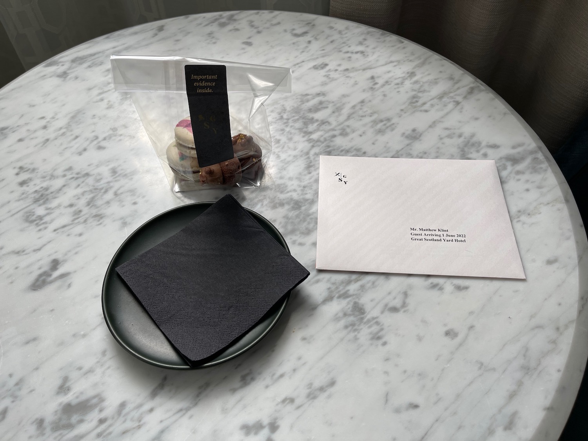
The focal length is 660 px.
Operator: Am I right that the black folded napkin is wider than 20 centimeters?
a: No
b: Yes
Robot: a
Operator: Could you tell me how long the white envelope is in the real world?
a: 17.4 centimeters
b: 6.3 centimeters
c: 10.5 centimeters
d: 28.7 centimeters
Robot: a
Operator: So how long's the chocolate treat at (247,155)?
a: 10.8 centimeters
b: 4.5 centimeters
c: 6.9 centimeters
Robot: b
Operator: Would a 10 centimeters slot accommodate the clear plastic bag widthwise?
a: Yes
b: No
Robot: b
Operator: Need to know how long the black paper tag is before moving on.
a: 8.6 centimeters
b: 5.0 centimeters
Robot: a
Operator: Quick one: is the black paper tag under 7 centimeters wide?
a: No
b: Yes
Robot: b
Operator: Can you estimate how wide the black ceramic plate at (137,317) actually is?
a: 14.8 centimeters
b: 22.0 centimeters
c: 48.5 centimeters
d: 32.7 centimeters
Robot: a
Operator: Estimate the distance from the camera to the black folded napkin.
a: 35.2 centimeters
b: 22.9 centimeters
c: 54.1 centimeters
d: 14.9 centimeters
Robot: c
